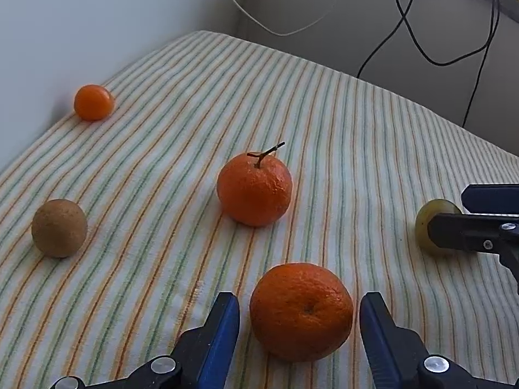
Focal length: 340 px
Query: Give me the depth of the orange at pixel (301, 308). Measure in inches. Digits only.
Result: 4.4
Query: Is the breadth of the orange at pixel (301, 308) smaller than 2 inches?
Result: Yes.
